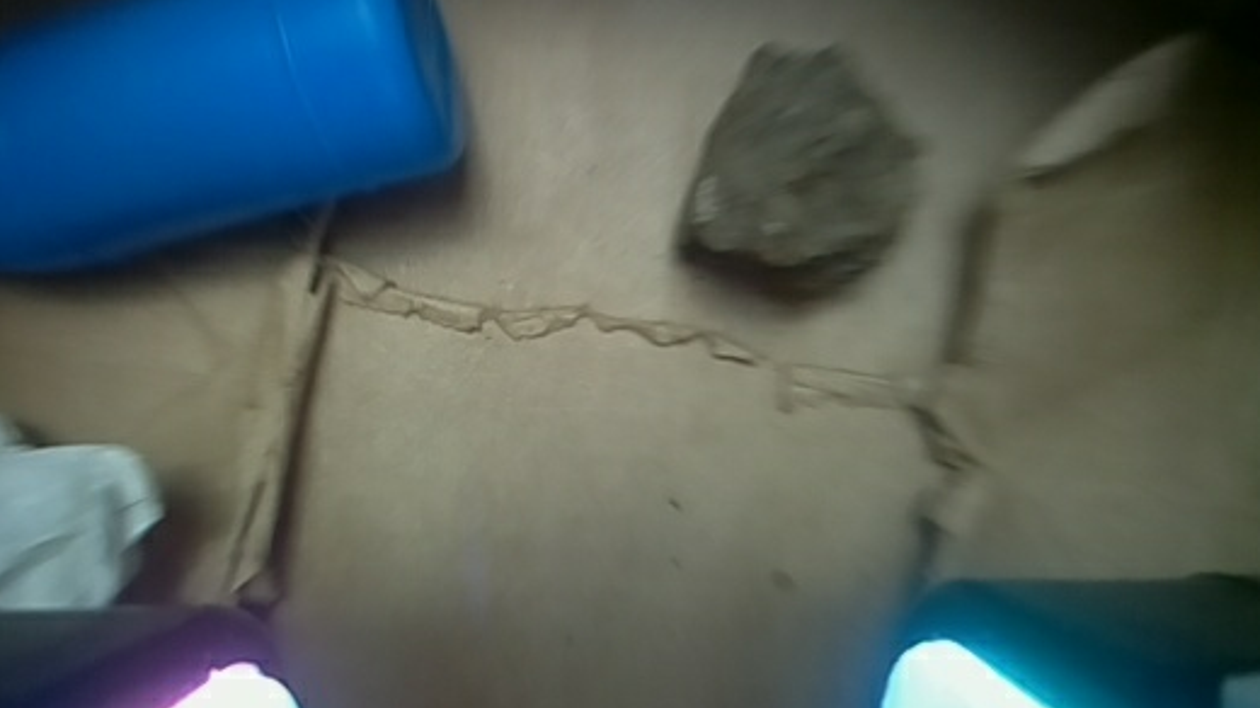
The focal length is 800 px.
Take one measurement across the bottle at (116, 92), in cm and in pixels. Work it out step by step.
Real span ≈ 3.2 cm
Edges: (93, 7), (159, 243)
Span in pixels = √((159 − 93)² + (243 − 7)²) = 245 px
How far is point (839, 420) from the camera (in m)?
0.129
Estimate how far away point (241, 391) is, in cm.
12.6
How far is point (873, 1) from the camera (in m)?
0.127
